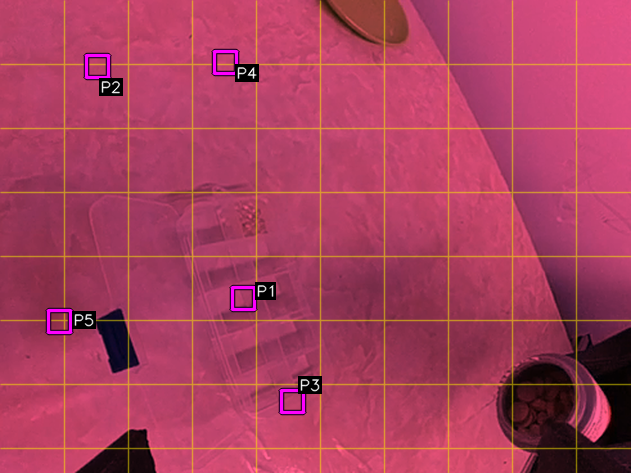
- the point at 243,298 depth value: 27 centimetres
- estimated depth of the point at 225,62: 33 centimetres
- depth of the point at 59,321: 20 centimetres
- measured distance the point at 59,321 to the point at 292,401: 15 centimetres
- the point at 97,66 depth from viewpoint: 25 centimetres
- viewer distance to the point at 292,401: 27 centimetres
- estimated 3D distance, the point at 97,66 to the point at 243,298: 18 centimetres
